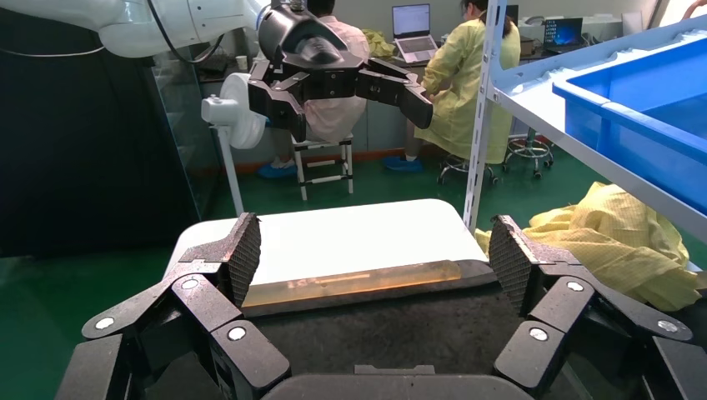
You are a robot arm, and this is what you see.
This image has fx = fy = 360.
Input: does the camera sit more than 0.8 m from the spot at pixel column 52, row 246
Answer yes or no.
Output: yes
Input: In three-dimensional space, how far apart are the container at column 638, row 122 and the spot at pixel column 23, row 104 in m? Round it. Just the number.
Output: 2.0
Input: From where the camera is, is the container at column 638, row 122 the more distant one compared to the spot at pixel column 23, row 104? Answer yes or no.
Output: no
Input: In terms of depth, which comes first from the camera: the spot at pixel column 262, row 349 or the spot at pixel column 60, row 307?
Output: spot at pixel column 262, row 349
